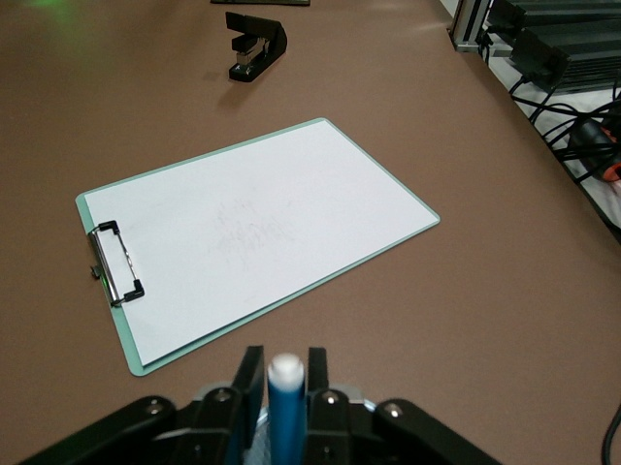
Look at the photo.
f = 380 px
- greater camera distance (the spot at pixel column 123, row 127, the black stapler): black stapler
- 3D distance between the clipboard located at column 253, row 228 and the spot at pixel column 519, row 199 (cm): 29.2
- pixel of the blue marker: column 288, row 412
